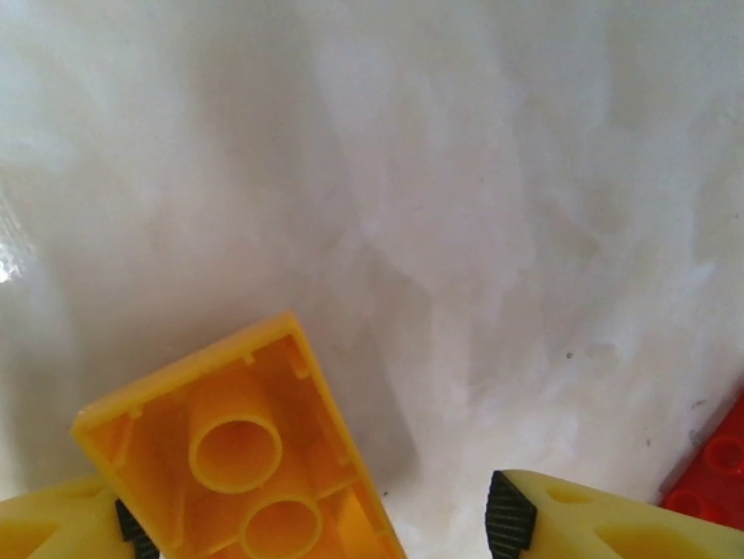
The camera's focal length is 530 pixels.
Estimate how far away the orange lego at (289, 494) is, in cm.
7.3
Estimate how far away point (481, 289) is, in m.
0.10
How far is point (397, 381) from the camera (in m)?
0.10
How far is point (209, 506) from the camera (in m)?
0.08
